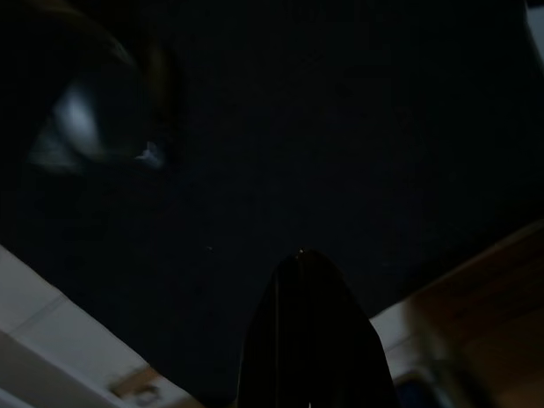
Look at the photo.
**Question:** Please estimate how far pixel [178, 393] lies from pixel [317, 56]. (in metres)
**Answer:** 0.782 metres

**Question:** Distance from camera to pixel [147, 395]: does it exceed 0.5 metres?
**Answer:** yes

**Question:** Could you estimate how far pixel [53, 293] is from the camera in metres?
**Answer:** 0.669 metres

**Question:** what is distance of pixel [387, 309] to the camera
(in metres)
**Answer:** 0.668 metres

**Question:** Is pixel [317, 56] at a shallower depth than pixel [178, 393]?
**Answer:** yes

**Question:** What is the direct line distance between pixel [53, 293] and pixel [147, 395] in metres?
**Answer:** 0.334 metres

